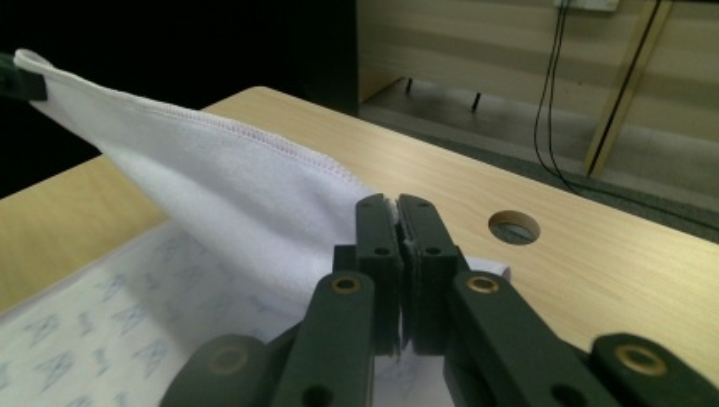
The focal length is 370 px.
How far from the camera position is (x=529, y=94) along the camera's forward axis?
53.41 inches

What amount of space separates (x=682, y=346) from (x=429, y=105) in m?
1.755

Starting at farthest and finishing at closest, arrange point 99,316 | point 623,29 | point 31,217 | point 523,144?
point 523,144 → point 623,29 → point 31,217 → point 99,316

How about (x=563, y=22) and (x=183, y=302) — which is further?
(x=563, y=22)

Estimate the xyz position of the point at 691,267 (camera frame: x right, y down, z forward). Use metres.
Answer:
(0.288, 0.056, 0.317)

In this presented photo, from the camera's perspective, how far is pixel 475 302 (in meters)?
0.064

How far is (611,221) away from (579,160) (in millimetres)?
1269

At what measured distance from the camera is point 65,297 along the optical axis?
1.179ft

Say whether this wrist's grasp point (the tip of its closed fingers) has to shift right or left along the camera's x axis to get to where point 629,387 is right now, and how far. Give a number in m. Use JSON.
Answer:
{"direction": "right", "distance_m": 0.027}

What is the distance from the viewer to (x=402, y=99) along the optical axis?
1.993 m

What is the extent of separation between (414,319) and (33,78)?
33.1 cm

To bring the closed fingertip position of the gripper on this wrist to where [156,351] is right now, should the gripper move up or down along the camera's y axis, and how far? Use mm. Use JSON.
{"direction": "down", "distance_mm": 117}

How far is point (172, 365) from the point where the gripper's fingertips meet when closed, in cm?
26.9

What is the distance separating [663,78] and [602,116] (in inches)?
7.45

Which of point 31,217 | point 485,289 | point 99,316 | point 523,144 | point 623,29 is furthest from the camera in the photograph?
point 523,144

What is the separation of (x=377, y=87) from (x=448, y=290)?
2.090 m

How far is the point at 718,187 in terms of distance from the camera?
4.205 feet

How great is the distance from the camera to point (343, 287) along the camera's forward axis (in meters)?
0.071

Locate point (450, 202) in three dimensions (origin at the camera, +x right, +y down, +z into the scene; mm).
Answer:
(101, 0, 409)

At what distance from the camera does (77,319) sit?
33.7 cm

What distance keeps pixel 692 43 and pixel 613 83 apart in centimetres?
20.2

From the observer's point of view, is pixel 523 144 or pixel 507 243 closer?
pixel 507 243

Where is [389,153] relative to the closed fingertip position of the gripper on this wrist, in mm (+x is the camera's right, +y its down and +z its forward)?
(32, -73, 384)

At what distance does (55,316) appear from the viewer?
34.3cm

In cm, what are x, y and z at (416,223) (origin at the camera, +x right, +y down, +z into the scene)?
(1.4, 0.5, 9.3)

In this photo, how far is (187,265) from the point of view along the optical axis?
374mm
